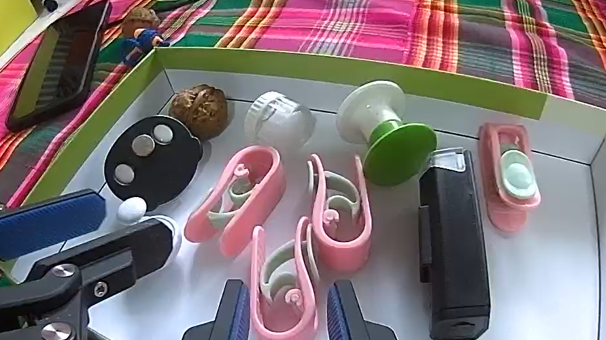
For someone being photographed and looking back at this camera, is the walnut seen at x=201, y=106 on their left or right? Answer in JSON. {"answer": "right"}
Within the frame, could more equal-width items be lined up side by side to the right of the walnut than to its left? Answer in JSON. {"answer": "yes"}
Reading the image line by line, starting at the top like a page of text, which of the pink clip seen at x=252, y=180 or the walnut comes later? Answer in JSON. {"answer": "the pink clip"}
